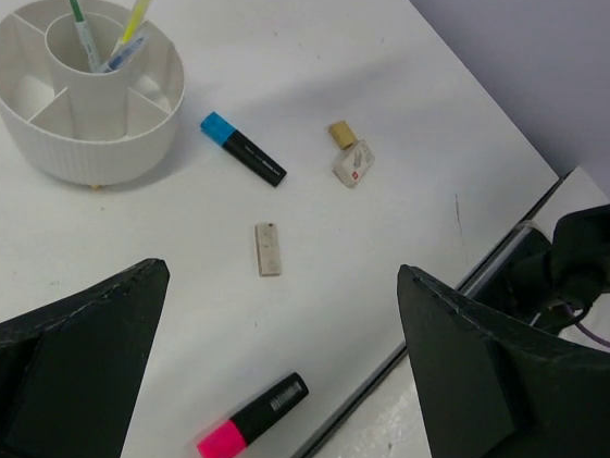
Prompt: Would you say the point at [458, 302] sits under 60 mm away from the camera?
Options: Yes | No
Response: No

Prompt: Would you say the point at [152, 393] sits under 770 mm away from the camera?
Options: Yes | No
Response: Yes

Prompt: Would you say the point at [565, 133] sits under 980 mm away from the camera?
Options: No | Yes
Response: Yes

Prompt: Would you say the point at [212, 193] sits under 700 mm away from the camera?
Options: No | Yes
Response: Yes

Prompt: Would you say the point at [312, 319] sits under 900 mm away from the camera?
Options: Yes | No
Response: Yes

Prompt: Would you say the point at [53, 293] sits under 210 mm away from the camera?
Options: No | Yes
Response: No

